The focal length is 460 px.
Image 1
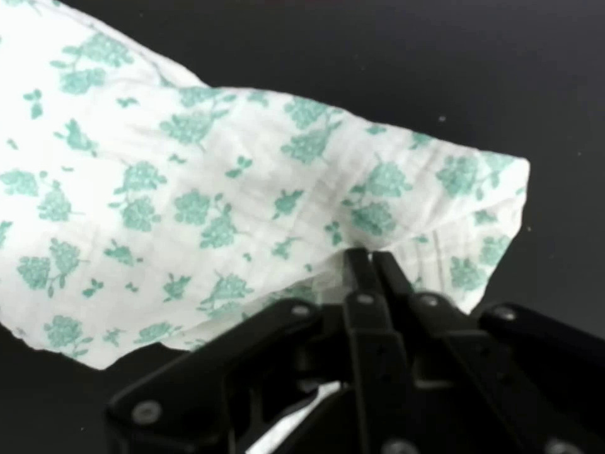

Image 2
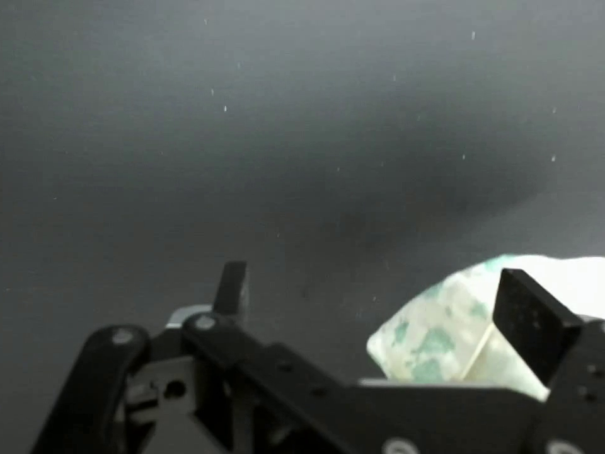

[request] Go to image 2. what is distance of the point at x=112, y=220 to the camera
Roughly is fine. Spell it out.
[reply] thirty-four centimetres
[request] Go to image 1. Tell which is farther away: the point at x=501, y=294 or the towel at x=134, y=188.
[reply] the point at x=501, y=294
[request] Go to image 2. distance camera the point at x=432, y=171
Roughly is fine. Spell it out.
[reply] thirty-one centimetres
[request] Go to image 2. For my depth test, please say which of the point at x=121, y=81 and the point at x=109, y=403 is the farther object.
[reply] the point at x=121, y=81
